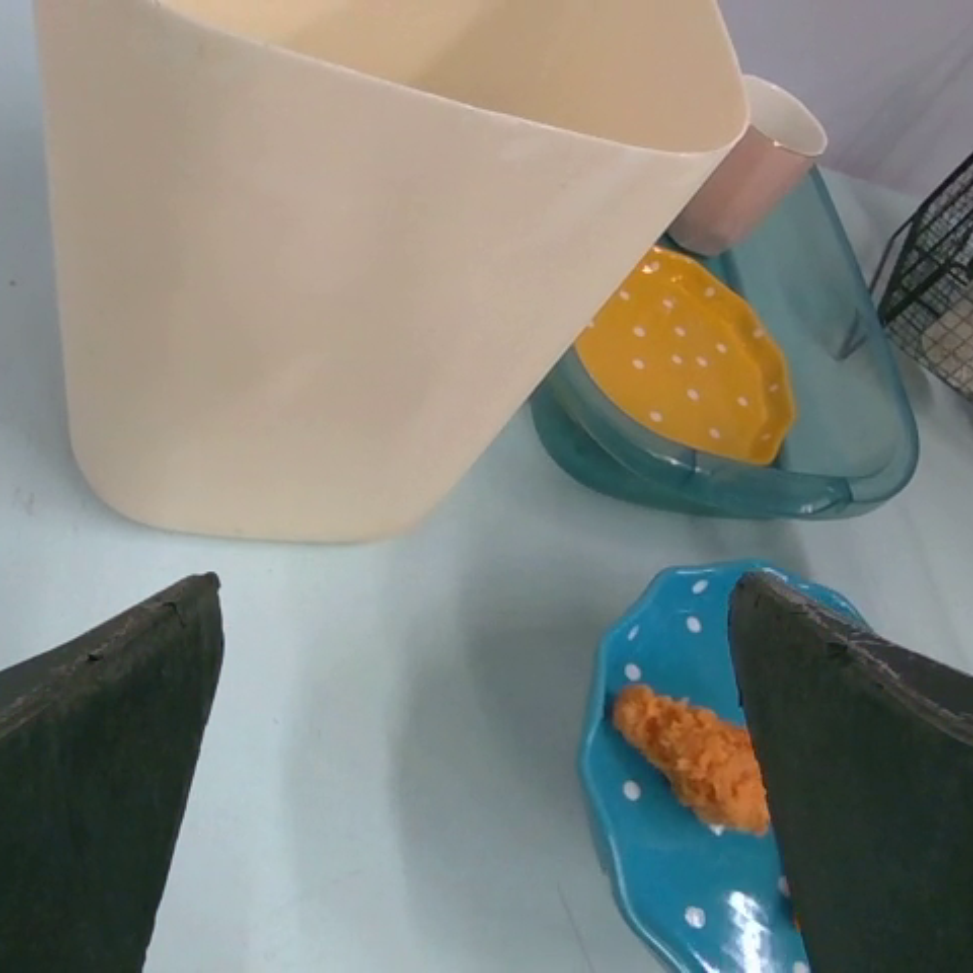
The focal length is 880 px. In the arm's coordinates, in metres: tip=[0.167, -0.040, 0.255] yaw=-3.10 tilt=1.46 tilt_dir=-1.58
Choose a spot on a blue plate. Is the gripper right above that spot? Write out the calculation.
Blue plate: pixel (700, 886)
Going straight down, the gripper lands at: (254, 858)
Offset right in the picture ≈ 0.150 m
Offset up in the picture ≈ -0.015 m
Picture right, in the arm's axes = (cos(yaw), sin(yaw)) = (cos(-3.10), sin(-3.10)) = (-0.999, -0.042)
Picture up, in the arm's axes = (-sin(yaw), cos(yaw)) = (0.042, -0.999)
Move = offset right * picture right + offset up * picture up = 0.150 * (-0.999, -0.042) + (-0.015) * (0.042, -0.999) = (-0.150, 0.009) m
Target = tip + move = (0.167, -0.040) + (-0.150, 0.009) = (0.017, -0.031) m
Length of the move = sqrt((-0.150)^2 + 0.009^2) = 0.150 m
Lined up (within 0.02 m)? 0.150 >= 0.02, so no
